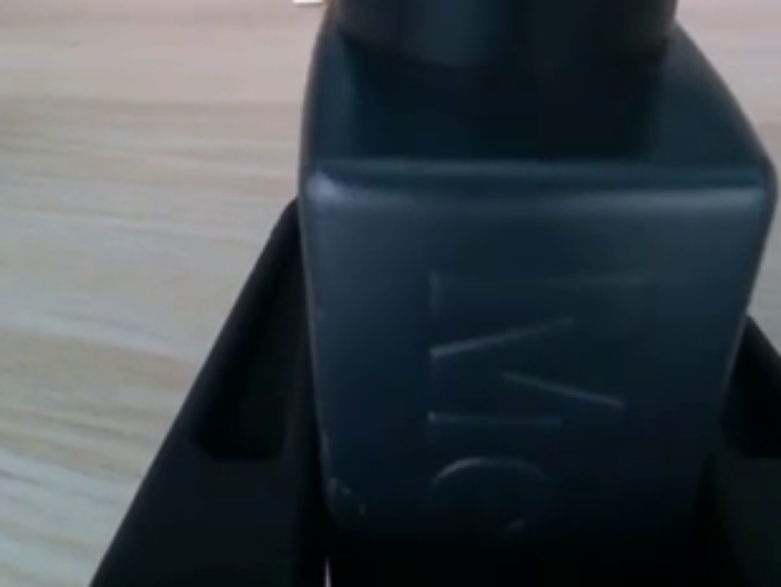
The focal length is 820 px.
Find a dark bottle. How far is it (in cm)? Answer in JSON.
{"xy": [537, 178], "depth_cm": 6.0}
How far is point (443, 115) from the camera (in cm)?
6.5
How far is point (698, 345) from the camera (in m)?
0.07
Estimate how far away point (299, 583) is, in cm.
6.9
